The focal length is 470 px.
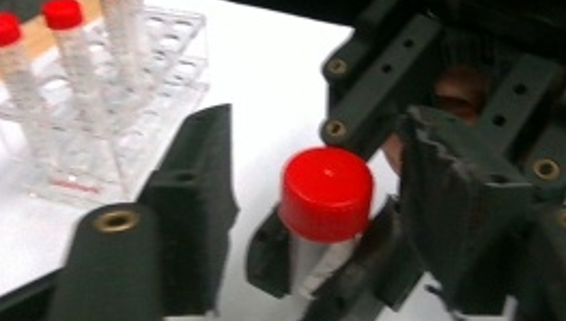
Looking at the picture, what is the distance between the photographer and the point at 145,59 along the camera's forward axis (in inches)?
12.85

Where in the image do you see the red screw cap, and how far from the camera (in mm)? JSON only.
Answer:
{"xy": [328, 192], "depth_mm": 103}

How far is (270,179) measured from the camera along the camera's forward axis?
0.342 meters

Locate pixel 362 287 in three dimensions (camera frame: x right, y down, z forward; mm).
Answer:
(19, 30, 113)

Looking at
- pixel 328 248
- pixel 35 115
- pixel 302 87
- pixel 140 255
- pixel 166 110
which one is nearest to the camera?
pixel 140 255

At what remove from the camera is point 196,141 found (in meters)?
0.088

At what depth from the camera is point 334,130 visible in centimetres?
13.8

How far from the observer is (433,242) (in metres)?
0.083

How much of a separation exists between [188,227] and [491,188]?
47 millimetres

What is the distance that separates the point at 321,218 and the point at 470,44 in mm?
79

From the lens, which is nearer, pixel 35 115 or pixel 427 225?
pixel 427 225

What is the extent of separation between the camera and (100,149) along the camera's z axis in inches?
11.58

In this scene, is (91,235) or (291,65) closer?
(91,235)

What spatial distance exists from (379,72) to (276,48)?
13.65 inches

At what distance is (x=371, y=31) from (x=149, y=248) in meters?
0.107

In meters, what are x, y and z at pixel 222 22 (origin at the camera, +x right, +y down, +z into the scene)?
(-0.068, -0.155, 0.514)

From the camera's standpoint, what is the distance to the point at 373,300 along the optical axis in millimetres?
120

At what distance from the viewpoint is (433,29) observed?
141 mm
